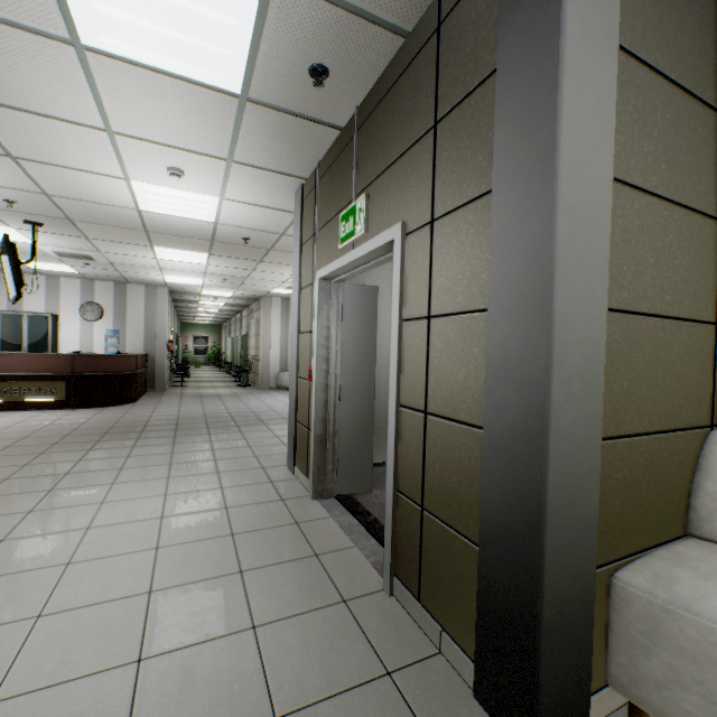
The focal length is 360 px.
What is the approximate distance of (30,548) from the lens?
246cm

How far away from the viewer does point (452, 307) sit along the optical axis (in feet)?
5.61

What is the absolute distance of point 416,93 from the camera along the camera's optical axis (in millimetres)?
2027

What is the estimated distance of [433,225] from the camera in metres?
1.86

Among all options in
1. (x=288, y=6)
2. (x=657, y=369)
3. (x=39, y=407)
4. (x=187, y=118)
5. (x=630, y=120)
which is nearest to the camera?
(x=630, y=120)

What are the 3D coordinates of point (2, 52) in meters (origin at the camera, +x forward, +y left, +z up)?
(2.33, 2.31, 1.99)

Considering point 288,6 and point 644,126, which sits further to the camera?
point 288,6

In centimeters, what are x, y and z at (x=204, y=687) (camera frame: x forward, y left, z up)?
(149, 64, -137)

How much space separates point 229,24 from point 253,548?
10.9 feet

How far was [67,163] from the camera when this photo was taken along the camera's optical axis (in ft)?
12.2

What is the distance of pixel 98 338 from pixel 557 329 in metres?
12.6

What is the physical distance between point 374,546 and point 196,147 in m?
3.81

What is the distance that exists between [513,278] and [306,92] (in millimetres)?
2271

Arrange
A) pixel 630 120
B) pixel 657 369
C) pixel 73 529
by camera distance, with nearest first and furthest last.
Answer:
pixel 630 120 < pixel 657 369 < pixel 73 529

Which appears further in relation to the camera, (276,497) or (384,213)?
(276,497)

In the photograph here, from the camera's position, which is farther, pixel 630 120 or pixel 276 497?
pixel 276 497

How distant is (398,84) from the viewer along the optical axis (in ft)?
7.25

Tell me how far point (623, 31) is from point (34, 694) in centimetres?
349

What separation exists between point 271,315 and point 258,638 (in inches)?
457

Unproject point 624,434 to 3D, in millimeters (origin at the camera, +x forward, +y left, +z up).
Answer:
(1449, -1076, -306)

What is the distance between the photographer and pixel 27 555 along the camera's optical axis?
2.38 metres

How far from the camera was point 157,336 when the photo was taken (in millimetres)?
11195

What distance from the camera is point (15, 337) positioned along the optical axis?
9.35m
